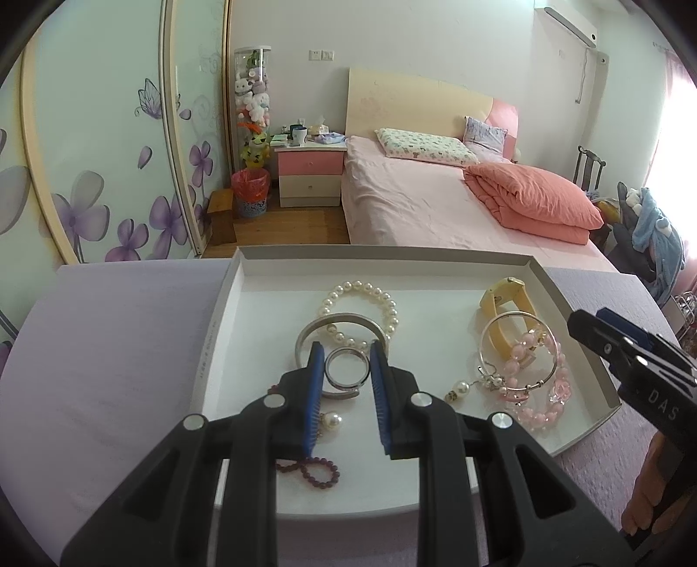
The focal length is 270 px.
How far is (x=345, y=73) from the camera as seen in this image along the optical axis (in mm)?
1475

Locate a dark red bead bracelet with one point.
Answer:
(322,469)

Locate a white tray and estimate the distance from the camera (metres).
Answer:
[270,305], 0.223 metres

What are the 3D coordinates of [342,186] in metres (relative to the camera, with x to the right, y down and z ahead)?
(-0.031, -0.652, 1.695)

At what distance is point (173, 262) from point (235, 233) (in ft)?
4.404

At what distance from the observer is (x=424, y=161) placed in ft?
4.945

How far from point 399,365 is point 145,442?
7.87 inches

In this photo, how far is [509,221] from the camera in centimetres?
102.7

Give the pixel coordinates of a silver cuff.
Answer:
(303, 336)

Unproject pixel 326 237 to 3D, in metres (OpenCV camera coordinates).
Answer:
(-0.128, -0.288, 1.592)

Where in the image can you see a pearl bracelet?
[387,305]

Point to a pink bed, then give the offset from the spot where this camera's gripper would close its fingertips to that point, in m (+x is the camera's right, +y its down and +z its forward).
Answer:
[435,210], offset (0.373, -0.350, 0.926)

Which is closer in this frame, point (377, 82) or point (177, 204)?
point (177, 204)

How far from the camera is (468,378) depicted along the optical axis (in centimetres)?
18.5

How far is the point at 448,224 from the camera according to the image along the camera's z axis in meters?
0.976

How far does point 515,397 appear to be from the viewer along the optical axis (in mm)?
157

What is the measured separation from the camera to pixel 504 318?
0.728ft

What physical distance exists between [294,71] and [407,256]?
1.940 meters

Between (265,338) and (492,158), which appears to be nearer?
(265,338)

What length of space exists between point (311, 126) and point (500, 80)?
5.462ft

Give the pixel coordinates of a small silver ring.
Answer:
(347, 387)

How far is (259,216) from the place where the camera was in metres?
1.712
